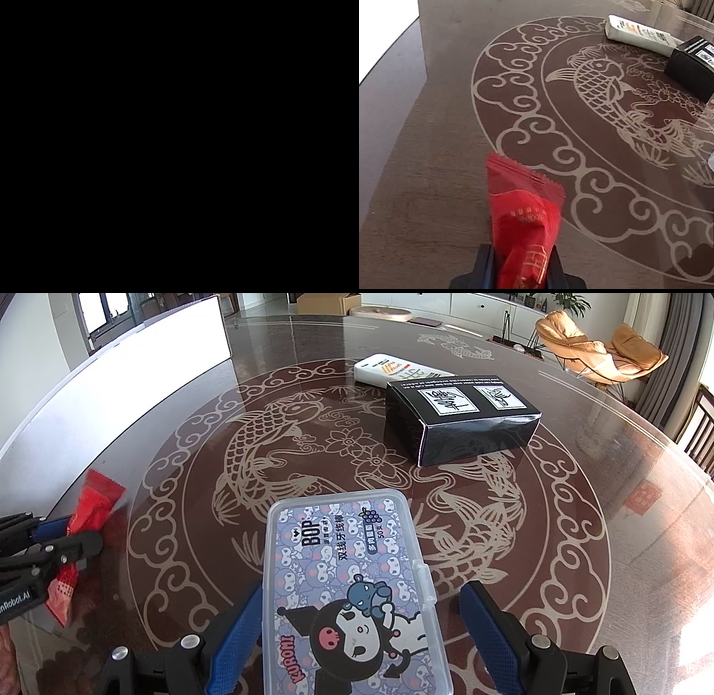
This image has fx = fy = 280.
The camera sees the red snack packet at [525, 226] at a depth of 9.8 cm.
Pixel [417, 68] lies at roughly 21.4 cm from the camera.
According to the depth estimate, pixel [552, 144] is 17.4 cm from the camera.
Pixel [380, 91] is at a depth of 19.1 cm.
